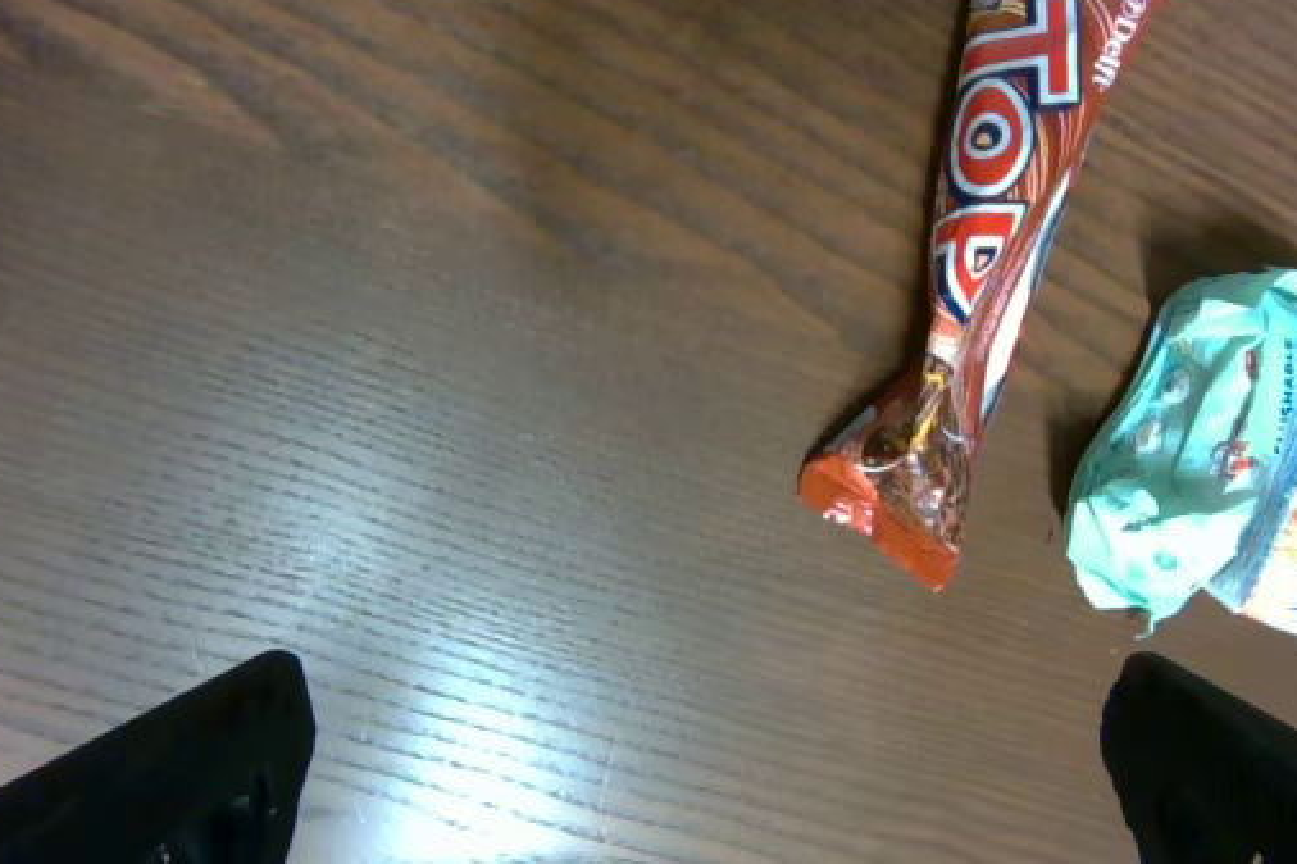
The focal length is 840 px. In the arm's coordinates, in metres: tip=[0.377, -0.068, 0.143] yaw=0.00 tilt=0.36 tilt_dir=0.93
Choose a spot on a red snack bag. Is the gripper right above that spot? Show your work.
Red snack bag: at (1054, 16)
Going straight down, the gripper lands at: (593, 434)
Error right in the picture ≈ 0.115 m
Error up in the picture ≈ 0.111 m
Picture right, in the arm's axes = (cos(yaw), sin(yaw)) = (cos(0.00), sin(0.00)) = (1.000, 0.000)
Picture up, in the arm's axes = (-sin(yaw), cos(yaw)) = (0.000, 1.000)
Move = error right × picture right + error up × picture up = 0.115 × (1.000, 0.000) + 0.111 × (0.000, 1.000) = (0.115, 0.111) m
Goal = tip + move = (0.377, -0.068) + (0.115, 0.111) = (0.492, 0.043) m
Length of the move = √(0.115² + 0.111²) = 0.160 m
Lined up (within 0.02 m)? 0.160 ≥ 0.02, so no
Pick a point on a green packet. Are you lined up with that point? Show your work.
Green packet: at (1180, 455)
Going straight down, the gripper lands at: (593, 434)
Error right in the picture ≈ 0.168 m
Error up in the picture ≈ -0.005 m
Picture right, in the arm's axes = (cos(yaw), sin(yaw)) = (cos(0.00), sin(0.00)) = (1.000, 0.000)
Picture up, in the arm's axes = (-sin(yaw), cos(yaw)) = (0.000, 1.000)
Move = error right × picture right + error up × picture up = 0.168 × (1.000, 0.000) + (-0.005) × (0.000, 1.000) = (0.168, -0.005) m
Goal = tip + move = (0.377, -0.068) + (0.168, -0.005) = (0.545, -0.073) m
Length of the move = √(0.168² + (-0.005)²) = 0.168 m
Lined up (within 0.02 m)? 0.168 ≥ 0.02, so no
